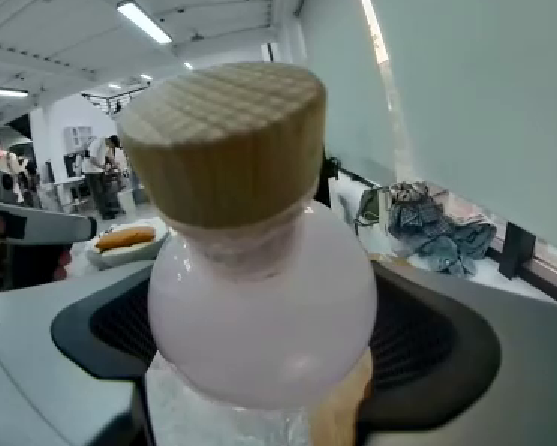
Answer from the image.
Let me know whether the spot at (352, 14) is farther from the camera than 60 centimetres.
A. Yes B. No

A

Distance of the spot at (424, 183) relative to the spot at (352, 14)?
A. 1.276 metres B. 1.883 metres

A

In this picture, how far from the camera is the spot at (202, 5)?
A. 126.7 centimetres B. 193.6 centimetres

B

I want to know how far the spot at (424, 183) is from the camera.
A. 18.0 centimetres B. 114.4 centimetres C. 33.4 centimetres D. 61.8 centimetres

B

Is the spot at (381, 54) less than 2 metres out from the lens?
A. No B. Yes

B

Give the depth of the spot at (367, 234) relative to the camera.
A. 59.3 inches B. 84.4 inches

A

